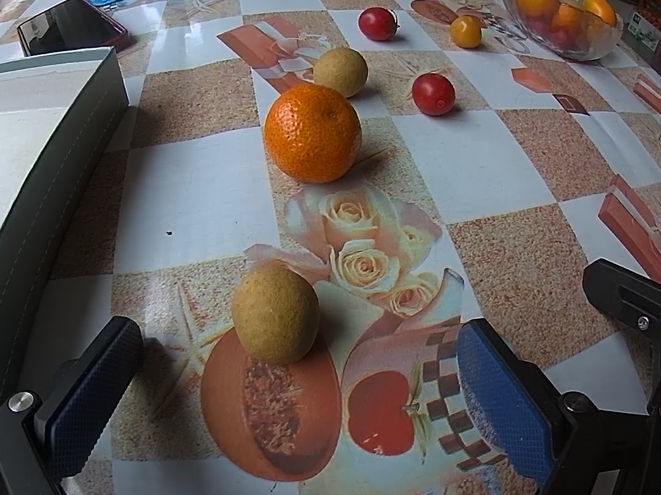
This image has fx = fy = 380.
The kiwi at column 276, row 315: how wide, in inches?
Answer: 1.1 inches
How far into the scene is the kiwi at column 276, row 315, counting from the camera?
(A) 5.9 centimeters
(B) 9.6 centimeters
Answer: (B) 9.6 centimeters
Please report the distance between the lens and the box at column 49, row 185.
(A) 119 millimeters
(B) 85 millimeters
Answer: (A) 119 millimeters
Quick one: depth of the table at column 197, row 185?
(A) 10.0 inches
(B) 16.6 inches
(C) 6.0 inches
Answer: (C) 6.0 inches
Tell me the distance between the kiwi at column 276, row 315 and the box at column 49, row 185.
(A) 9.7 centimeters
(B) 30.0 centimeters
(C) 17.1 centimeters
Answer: (A) 9.7 centimeters
